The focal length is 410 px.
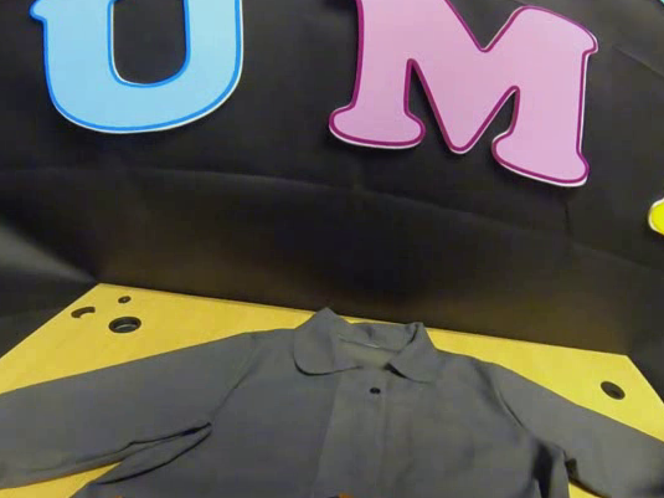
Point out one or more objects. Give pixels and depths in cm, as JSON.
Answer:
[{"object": "grey long-sleeved collared shirt", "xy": [335, 457], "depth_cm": 35.4}, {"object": "black cloth wall", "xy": [236, 232], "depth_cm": 59.1}]

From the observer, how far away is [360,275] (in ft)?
2.028

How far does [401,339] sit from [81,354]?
496mm

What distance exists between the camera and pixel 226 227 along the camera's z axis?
1.924ft

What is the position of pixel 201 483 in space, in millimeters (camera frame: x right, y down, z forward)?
(-112, 243, 291)

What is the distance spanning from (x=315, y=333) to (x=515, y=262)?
341mm

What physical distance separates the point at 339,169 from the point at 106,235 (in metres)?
0.409

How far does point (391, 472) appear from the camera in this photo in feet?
1.128

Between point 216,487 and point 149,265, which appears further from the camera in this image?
point 149,265

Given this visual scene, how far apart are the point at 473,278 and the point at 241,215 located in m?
0.370

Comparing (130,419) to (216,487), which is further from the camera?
(130,419)

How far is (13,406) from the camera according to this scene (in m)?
0.328

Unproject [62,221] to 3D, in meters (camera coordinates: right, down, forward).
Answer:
(-0.460, -0.078, 0.584)

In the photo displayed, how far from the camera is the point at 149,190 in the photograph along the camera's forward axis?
0.550 meters

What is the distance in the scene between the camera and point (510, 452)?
1.238 ft

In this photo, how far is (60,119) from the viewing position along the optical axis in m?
0.477

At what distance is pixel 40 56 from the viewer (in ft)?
1.366

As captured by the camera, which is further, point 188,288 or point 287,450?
point 188,288
